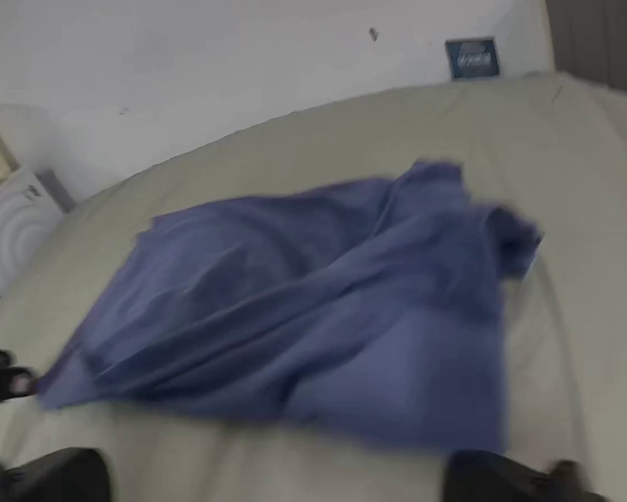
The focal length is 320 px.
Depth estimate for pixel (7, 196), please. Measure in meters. Around 0.984 m
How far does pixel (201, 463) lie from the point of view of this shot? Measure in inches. Around 8.1 in
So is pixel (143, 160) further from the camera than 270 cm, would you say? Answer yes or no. No
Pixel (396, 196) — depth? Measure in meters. Around 0.346 m
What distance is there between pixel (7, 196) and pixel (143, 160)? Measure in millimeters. Around 677 mm
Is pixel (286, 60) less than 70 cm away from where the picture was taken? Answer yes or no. No
